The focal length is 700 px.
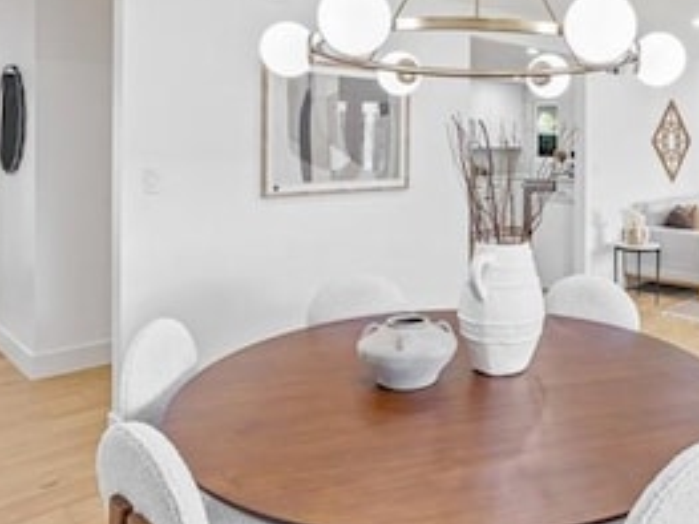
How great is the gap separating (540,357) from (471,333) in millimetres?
275

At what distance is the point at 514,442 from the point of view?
146 centimetres

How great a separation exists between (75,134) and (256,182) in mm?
1487

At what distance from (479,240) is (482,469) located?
729 mm

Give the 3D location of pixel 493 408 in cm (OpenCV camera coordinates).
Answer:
(35, 33, 165)

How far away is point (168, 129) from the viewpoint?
3382mm

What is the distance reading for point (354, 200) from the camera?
401 cm

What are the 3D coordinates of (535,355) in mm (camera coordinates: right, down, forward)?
(551, 267, 2020)

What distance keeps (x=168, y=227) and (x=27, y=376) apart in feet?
5.54

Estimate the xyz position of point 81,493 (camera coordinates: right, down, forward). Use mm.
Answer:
(-959, 844, 3097)

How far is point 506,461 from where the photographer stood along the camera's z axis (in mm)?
1390

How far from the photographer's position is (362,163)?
399 cm

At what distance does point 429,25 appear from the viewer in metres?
1.70

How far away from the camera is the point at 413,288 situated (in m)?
4.35

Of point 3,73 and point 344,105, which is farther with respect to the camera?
point 3,73

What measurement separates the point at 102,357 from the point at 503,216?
11.5ft

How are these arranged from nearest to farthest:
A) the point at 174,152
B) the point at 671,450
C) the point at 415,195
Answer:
the point at 671,450, the point at 174,152, the point at 415,195

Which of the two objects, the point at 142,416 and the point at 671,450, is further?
the point at 142,416

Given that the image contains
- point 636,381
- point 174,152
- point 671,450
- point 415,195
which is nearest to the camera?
point 671,450

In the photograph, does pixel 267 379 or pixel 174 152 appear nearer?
pixel 267 379

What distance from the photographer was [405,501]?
4.21 ft

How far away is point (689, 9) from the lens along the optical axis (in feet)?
13.9

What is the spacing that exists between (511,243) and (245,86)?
2101 millimetres
